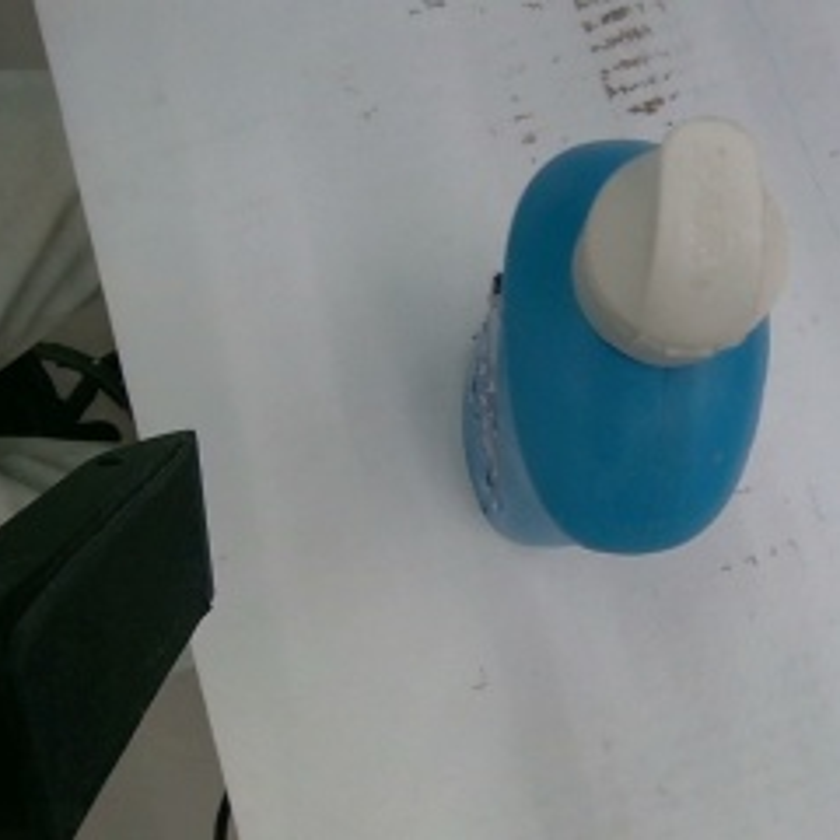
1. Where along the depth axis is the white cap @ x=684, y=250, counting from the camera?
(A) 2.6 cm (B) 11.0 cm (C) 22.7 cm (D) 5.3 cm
B
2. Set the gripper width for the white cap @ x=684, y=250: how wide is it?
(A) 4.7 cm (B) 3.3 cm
B
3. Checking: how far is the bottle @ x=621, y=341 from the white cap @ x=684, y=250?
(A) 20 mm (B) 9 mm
A
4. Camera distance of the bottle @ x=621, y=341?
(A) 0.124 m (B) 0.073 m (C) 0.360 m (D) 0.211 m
A
